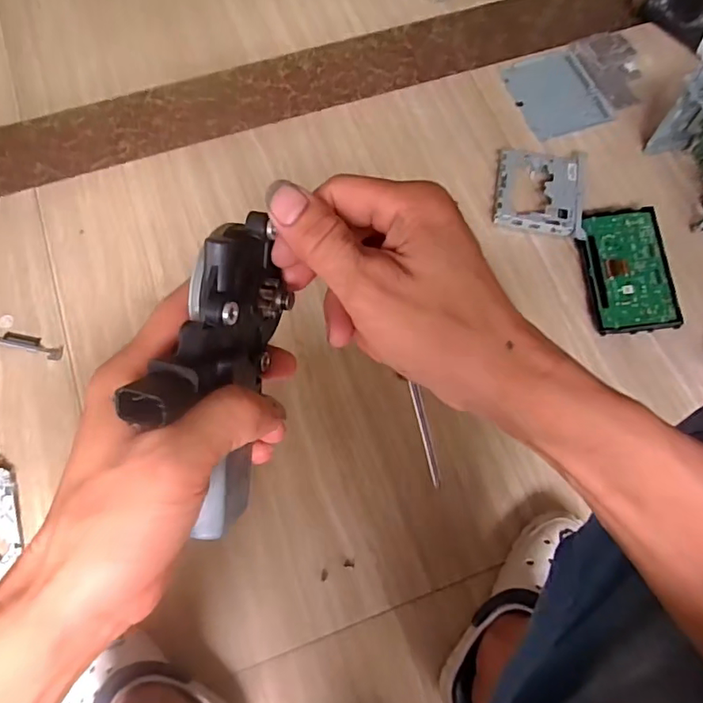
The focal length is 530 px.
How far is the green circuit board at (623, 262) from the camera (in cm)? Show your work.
Edges: (615, 210), (640, 331)
Real span ≈ 19.2 cm
Apparent span = sqrt((640 - 615)^2 + (331 - 210)^2) = 124 px
Distance from the camera = focal length * real span / apparent span = 530 * 19.2 / 124 = 82.1 cm
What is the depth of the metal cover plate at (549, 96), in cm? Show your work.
Edges: (536, 56), (576, 132)
Real span ≈ 15.4 cm
Apparent span = sqrt((576 - 536)^2 + (132 - 56)^2) = 86 px
Distance from the camera = focal length * real span / apparent span = 530 * 15.4 / 86 = 94.9 cm
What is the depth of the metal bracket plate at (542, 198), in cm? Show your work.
Edges: (494, 191), (582, 191)
Real span ≈ 14.5 cm
Apparent span = 582 - 494 = 88 px
Distance from the camera = focal length * real span / apparent span = 530 * 14.5 / 88 = 87.3 cm
